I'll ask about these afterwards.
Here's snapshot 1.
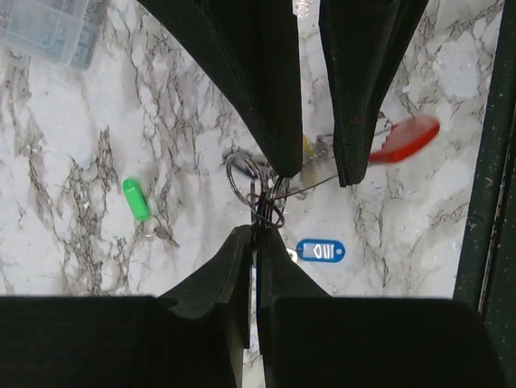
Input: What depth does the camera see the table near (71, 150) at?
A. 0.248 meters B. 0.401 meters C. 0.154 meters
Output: B
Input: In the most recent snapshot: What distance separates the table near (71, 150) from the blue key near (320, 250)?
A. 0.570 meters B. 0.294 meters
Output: B
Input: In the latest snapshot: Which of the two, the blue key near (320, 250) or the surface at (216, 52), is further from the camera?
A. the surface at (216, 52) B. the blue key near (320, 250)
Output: B
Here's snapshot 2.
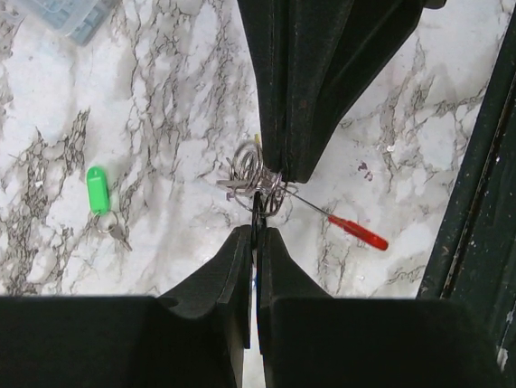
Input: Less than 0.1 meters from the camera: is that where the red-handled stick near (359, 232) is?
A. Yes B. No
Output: B
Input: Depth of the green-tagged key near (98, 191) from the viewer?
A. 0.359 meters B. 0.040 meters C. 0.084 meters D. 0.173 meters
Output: A
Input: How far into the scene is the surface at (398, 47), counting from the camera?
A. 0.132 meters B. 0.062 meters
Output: A
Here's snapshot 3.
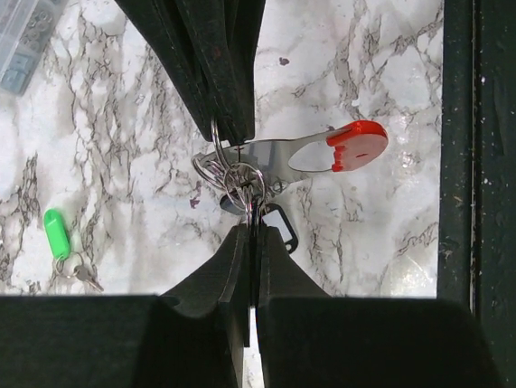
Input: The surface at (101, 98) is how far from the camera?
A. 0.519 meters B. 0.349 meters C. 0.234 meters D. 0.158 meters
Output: B
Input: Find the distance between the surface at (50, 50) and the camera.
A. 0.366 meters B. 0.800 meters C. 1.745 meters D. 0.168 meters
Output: A
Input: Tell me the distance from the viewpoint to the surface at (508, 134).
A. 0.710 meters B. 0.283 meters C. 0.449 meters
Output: B
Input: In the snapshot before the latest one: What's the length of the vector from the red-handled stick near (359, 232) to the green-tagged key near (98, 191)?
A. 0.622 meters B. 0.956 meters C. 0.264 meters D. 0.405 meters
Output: C
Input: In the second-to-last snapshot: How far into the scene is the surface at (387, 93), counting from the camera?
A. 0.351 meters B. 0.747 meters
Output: A
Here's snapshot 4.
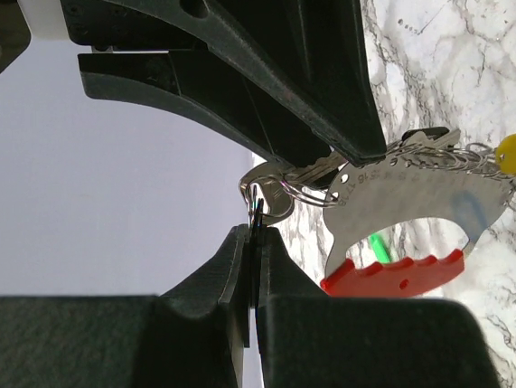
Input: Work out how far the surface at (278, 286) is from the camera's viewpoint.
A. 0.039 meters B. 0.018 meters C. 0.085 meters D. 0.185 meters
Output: C
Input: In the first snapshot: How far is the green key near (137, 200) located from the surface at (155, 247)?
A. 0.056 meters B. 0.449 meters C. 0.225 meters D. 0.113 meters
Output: A
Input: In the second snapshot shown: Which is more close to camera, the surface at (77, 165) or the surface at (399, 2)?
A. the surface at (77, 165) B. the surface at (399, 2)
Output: B
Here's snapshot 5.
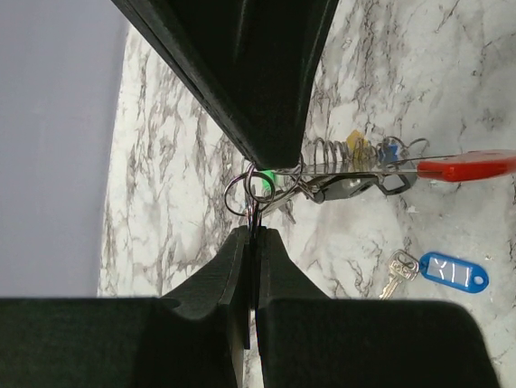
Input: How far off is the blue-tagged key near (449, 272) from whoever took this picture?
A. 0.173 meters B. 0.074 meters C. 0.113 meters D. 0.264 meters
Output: D
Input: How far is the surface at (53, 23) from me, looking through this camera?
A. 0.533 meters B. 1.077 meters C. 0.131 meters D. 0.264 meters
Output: A
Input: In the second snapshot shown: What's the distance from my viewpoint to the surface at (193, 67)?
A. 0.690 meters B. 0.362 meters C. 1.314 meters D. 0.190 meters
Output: B
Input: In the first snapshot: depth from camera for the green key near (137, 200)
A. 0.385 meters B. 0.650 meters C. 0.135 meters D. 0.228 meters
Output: A
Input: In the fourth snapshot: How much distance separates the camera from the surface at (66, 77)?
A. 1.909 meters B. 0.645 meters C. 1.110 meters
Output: B
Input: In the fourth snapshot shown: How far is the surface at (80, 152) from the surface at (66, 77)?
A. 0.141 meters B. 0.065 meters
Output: A
